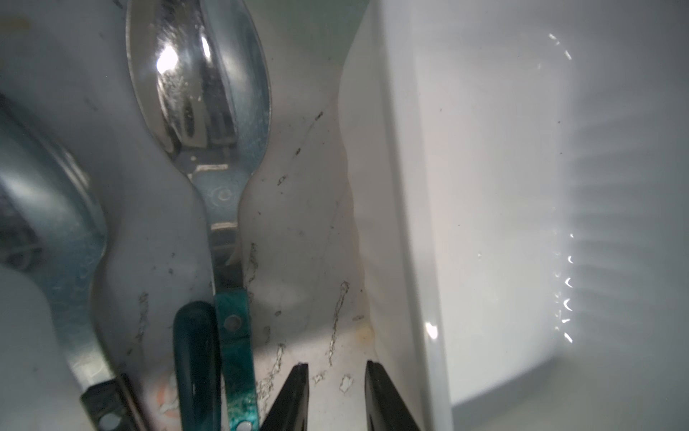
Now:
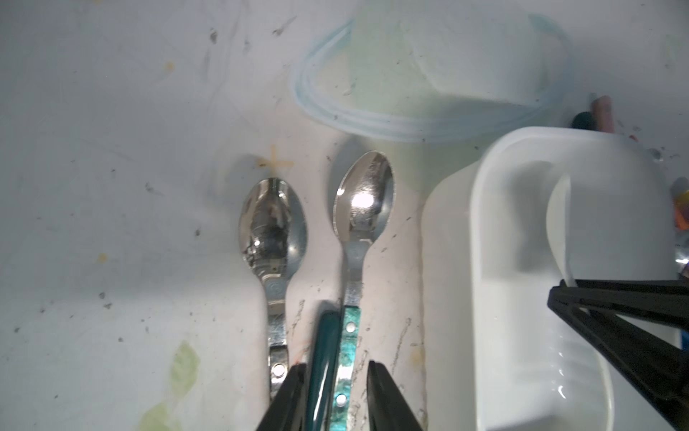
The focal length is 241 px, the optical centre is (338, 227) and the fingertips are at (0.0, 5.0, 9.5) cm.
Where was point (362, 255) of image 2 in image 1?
[233, 197]
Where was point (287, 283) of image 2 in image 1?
[104, 272]
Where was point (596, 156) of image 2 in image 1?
out of view
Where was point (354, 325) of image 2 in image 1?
[239, 318]
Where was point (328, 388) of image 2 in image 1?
[217, 419]
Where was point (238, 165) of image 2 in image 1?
out of view
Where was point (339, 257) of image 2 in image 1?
[194, 207]
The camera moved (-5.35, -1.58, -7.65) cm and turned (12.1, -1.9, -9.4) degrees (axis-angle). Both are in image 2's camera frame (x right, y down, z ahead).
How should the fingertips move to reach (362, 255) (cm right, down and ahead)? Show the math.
In image 1: (233, 197)
Lens distortion: small
With the camera's turn undone = (233, 197) rotated by (-12.1, 1.9, 9.4) degrees = (245, 232)
Disparity in x = 245 − 362 = -117 px
Pixels from centre = 245 − 338 = -93 px
Depth = (focal length × move right − pixels from centre × move ahead) / disparity = (241 × (-5.35) − (-93) × (-7.65)) / (-117) = (-1289.35 − 711.45) / (-117) = -2000.8 / (-117) = 17.1 cm
Right of the camera ≈ 1.8 cm
Down from the camera ≈ 1.8 cm
From the fingertips = (right, down, depth) − fingertips = (1.8, 1.8, 17.1) − (0.0, 5.0, 9.5) = (1.8, -3.2, 7.6) cm
Between the fingers? no
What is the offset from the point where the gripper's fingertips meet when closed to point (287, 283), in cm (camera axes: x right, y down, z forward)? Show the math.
In image 1: (104, 272)
Lens distortion: small
With the camera's turn undone = (104, 272) rotated by (-12.1, 1.9, 9.4) degrees = (101, 285)
Disparity in x = 101 − 287 = -186 px
Pixels from centre = 101 − 338 = -237 px
Depth = (focal length × move right − pixels from centre × move ahead) / disparity = (241 × (-5.35) − (-237) × (-7.65)) / (-186) = (-1289.35 − 1813.05) / (-186) = -3102.4 / (-186) = 16.7 cm
Right of the camera ≈ -3.5 cm
Down from the camera ≈ 3.6 cm
From the fingertips = (right, down, depth) − fingertips = (-3.5, 3.6, 16.7) − (0.0, 5.0, 9.5) = (-3.5, -1.4, 7.2) cm
Between the fingers? no
